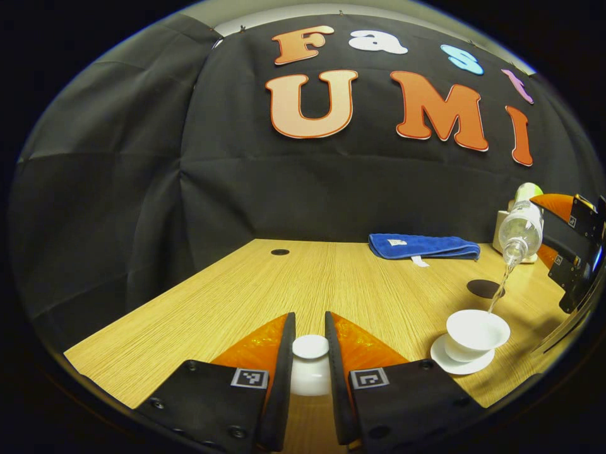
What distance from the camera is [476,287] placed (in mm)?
307

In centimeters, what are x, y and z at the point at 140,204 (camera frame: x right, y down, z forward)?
(-47.0, -7.6, 44.1)

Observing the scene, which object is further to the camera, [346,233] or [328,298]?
[346,233]

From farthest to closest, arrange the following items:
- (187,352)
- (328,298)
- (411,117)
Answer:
1. (411,117)
2. (328,298)
3. (187,352)

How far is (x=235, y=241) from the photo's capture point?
0.723m

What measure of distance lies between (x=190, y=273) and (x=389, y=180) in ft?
2.642

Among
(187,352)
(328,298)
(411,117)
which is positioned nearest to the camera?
(187,352)

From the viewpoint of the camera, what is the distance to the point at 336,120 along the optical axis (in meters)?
0.571

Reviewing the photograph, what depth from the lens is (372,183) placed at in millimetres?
621

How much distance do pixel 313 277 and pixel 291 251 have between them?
0.192 m

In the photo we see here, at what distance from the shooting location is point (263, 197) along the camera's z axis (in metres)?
0.677

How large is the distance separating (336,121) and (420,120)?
0.290 metres

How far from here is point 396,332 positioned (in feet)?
0.753

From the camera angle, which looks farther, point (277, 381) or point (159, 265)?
point (159, 265)

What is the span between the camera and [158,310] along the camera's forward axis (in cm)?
24.1

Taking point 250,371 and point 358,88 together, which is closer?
point 250,371

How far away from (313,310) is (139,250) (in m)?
0.518

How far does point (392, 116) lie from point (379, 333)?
2.232 ft

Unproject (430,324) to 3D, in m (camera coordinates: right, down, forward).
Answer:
(0.195, 0.170, 0.231)

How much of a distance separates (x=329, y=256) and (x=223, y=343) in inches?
16.65

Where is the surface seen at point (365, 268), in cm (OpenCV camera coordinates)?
(16.1, 12.0, 49.0)

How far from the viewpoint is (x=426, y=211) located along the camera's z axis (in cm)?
59.6

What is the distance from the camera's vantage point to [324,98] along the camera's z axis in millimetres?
549
